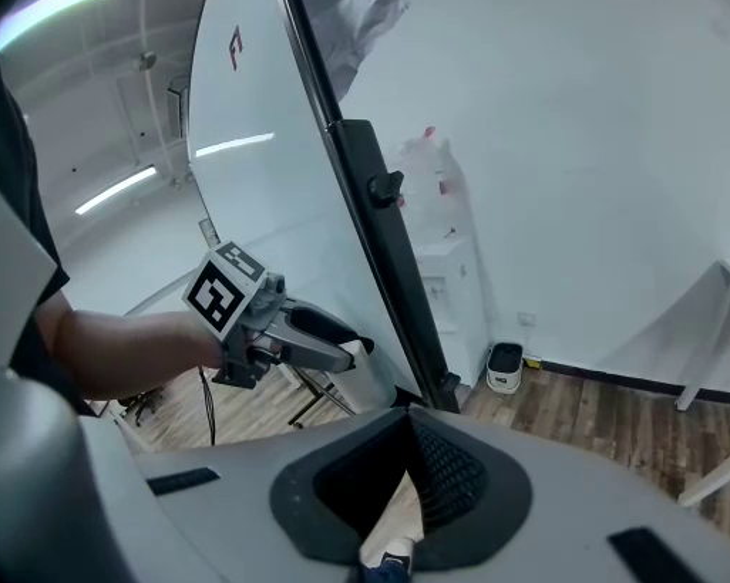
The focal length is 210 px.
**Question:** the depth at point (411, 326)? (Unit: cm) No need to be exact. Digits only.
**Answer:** 19

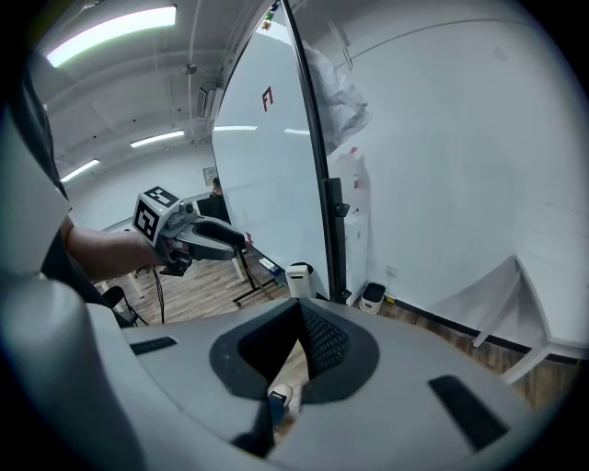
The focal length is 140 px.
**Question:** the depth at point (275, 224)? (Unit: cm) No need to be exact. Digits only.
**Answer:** 47

